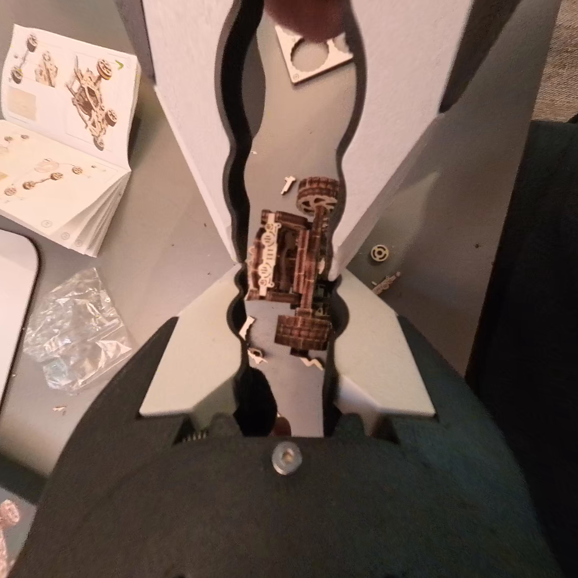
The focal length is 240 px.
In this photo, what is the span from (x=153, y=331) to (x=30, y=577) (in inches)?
7.72

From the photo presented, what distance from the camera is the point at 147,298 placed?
8.65 inches

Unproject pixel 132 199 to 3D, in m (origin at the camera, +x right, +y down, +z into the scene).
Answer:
(-0.146, -0.084, 0.227)

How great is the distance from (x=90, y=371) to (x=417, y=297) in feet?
0.93

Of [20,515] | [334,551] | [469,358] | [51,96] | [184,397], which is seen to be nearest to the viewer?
[334,551]

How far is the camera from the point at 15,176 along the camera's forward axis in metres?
0.20

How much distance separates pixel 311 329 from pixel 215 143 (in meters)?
0.08

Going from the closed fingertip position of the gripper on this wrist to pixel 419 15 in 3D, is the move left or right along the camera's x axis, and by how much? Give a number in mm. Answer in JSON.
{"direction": "right", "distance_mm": 27}

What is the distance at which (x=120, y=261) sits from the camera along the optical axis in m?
0.23

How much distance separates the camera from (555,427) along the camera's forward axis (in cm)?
15.2

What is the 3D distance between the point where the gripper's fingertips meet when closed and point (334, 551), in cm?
12.7

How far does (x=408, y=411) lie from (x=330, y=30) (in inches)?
5.15

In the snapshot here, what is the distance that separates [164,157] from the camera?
0.22 metres

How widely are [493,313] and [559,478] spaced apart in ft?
0.33

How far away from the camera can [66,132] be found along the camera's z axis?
23.1 centimetres

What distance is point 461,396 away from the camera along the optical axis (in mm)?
65

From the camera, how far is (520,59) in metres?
0.18

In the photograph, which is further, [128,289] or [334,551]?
[128,289]

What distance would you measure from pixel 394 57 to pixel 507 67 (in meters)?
0.22

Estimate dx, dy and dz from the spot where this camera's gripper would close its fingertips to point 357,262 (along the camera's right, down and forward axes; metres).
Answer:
(0.054, -0.005, 0.041)

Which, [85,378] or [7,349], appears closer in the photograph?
[85,378]

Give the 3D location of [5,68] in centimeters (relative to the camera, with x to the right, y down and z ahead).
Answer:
(-27.6, -21.5, 23.6)

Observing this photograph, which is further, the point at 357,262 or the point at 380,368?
the point at 357,262

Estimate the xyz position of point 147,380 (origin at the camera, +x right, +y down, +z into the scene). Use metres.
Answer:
(-0.040, 0.026, 0.069)

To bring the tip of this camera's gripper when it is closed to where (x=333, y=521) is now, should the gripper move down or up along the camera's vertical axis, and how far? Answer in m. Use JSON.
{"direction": "down", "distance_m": 0.055}

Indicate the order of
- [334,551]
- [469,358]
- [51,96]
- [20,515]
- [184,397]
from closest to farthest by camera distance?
1. [334,551]
2. [184,397]
3. [469,358]
4. [20,515]
5. [51,96]

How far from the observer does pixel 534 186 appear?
0.18m
